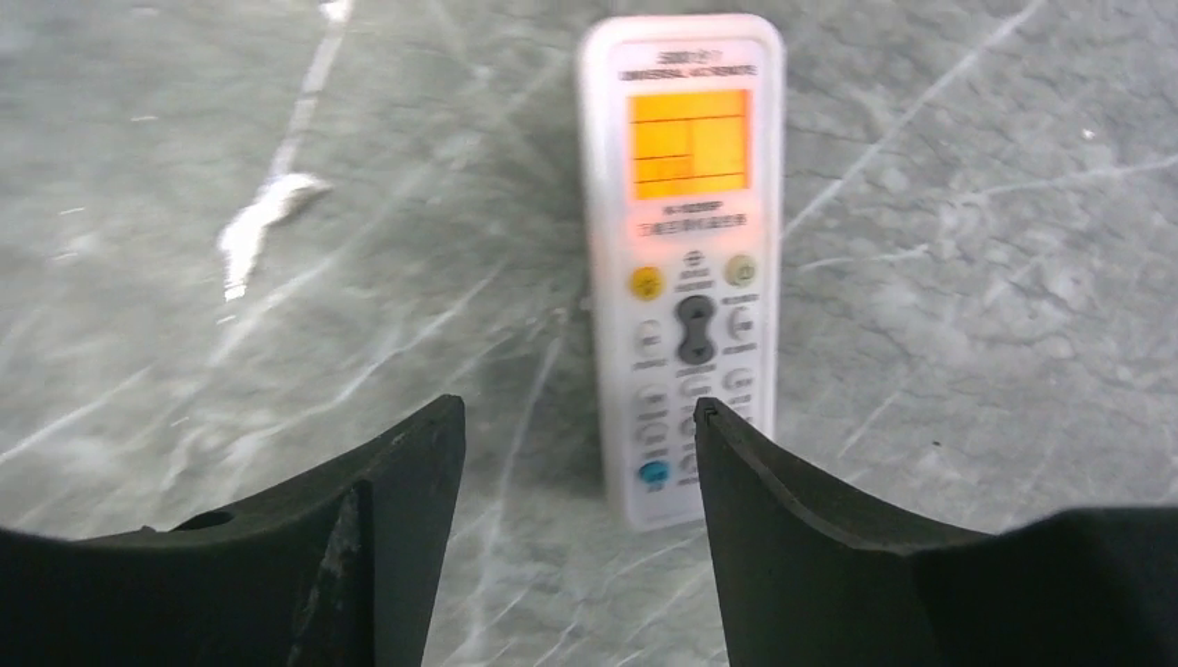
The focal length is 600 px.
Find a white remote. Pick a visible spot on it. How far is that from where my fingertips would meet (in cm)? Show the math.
Where the fingertips would meet: pixel (576, 406), depth ≈ 14.9 cm
White remote: pixel (681, 75), depth ≈ 13.3 cm
Ahead = object depth − fingertip depth = 13.3 − 14.9 = -1.6 cm
Right of the fingertips ≈ 2.4 cm
Down from the fingertips ≈ -7.5 cm
Distance = √(ahead² + right² + down²) = √((-1.6)² + 2.4² + (-7.5)²) = 8.0 cm
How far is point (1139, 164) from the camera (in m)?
0.205
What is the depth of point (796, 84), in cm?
16.5
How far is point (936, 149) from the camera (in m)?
0.182
